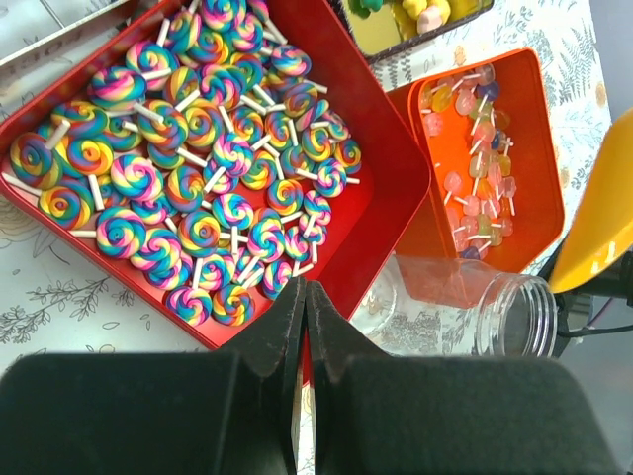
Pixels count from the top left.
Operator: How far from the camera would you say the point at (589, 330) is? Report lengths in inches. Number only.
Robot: 21.7
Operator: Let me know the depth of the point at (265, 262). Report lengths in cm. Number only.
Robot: 25.7
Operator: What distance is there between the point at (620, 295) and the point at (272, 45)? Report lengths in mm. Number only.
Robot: 509
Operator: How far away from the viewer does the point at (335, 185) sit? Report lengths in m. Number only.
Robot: 0.276
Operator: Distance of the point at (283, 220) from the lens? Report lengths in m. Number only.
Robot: 0.262
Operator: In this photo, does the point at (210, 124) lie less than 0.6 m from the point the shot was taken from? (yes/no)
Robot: yes
